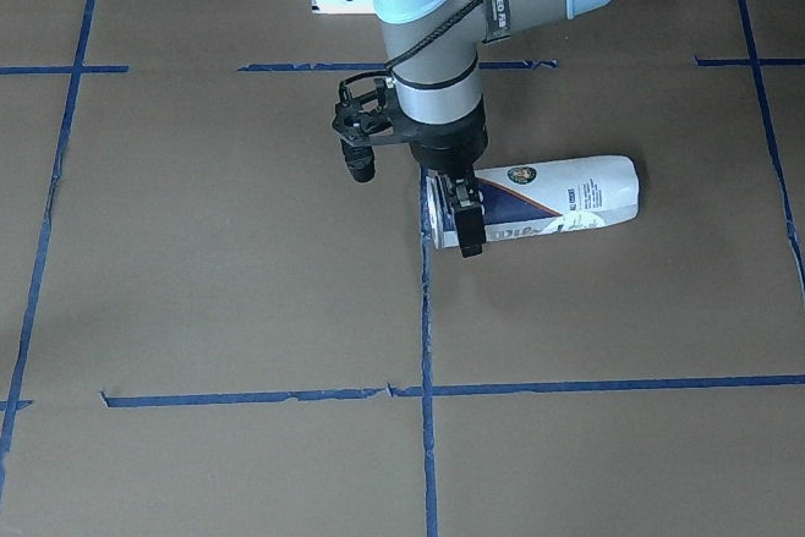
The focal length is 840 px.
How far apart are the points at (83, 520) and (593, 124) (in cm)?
66.6
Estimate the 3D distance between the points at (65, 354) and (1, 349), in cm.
6.2
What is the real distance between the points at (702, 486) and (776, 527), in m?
0.076
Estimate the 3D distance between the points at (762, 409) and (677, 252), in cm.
18.7
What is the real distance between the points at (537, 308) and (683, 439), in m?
0.195
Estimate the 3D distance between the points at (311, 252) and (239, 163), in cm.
14.0
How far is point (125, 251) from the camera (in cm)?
87.9
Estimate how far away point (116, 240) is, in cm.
88.4
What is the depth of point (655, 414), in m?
0.836
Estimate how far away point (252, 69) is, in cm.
98.0
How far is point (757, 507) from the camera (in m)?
0.804
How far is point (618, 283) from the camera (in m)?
0.888
